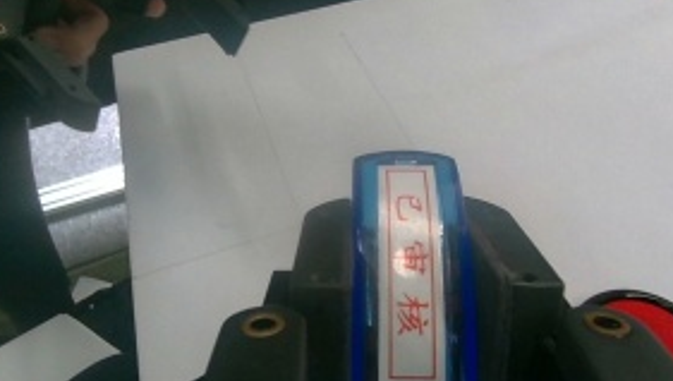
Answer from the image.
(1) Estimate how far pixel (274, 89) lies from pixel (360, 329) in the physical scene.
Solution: Around 14.1 inches.
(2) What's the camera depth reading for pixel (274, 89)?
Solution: That's 16.8 inches.
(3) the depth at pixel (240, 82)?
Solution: It's about 17.2 inches away.
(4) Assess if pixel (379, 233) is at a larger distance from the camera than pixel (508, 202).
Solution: no
